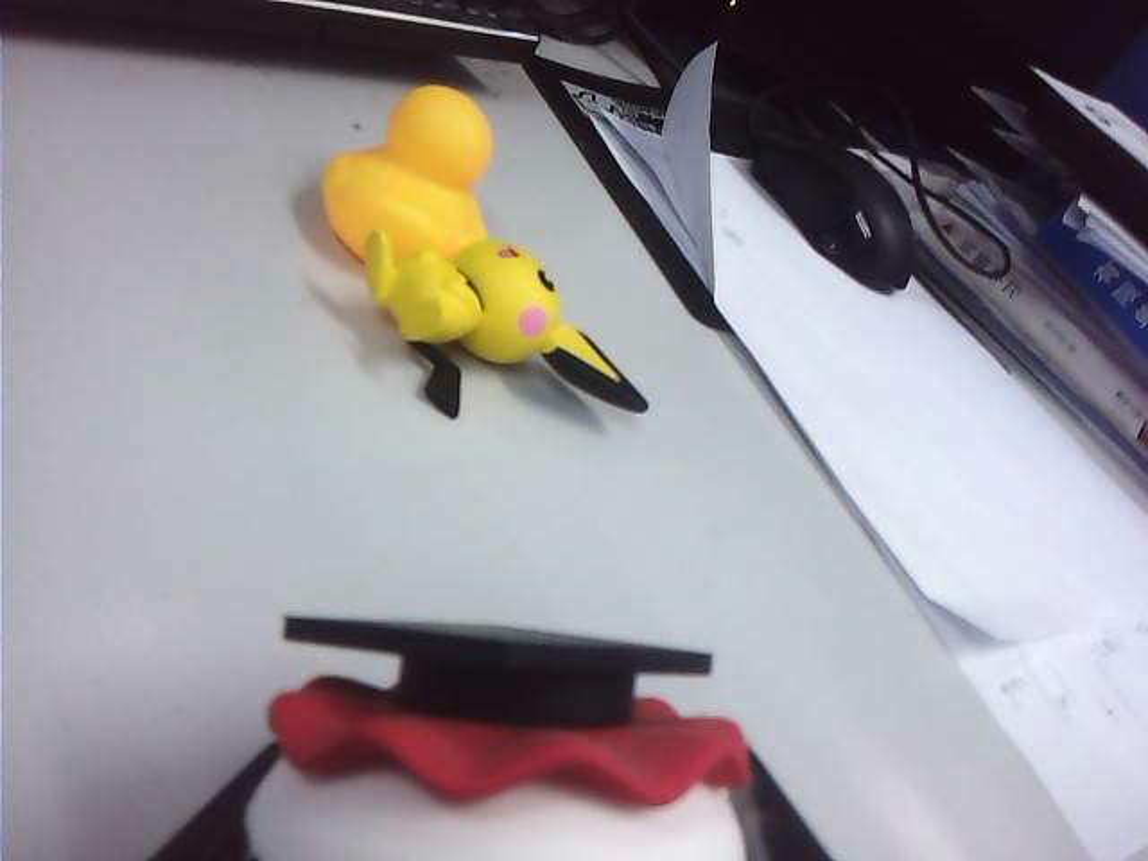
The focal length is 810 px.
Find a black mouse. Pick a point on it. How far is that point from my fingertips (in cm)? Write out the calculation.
Where the fingertips would meet: at (509, 759), depth ~ 9.5 cm
Black mouse: at (847, 210), depth ~ 41.8 cm
Ahead = object depth - fingertip depth = 41.8 - 9.5 = 32.3 cm
Right of the fingertips ~ 14.1 cm
Down from the fingertips ~ -15.2 cm
Distance = sqrt(ahead**2 + right**2 + down**2) = sqrt(32.3**2 + 14.1**2 + (-15.2)**2) = 38.4 cm
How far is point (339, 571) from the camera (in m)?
0.147
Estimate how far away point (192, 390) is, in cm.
15.9
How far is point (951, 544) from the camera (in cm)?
27.6
